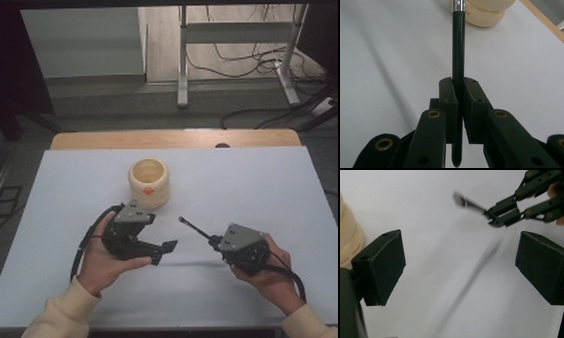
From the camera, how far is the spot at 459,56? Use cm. 9.4
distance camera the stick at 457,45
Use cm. 9.3
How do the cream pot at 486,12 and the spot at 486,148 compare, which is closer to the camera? spot at 486,148
